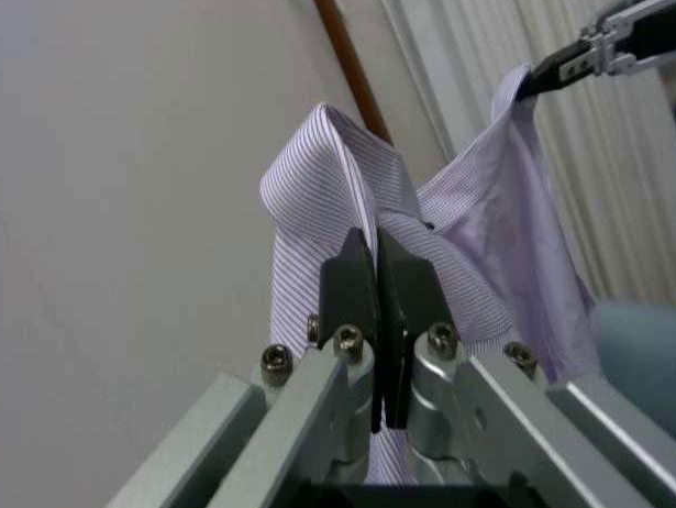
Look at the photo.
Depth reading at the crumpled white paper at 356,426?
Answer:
I can't answer that: there isn't a crumpled white paper in the photo.
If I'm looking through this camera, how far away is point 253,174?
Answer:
roughly 74.0 cm
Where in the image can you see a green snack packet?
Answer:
I can't answer that: there isn't a green snack packet in the photo.
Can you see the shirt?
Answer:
yep
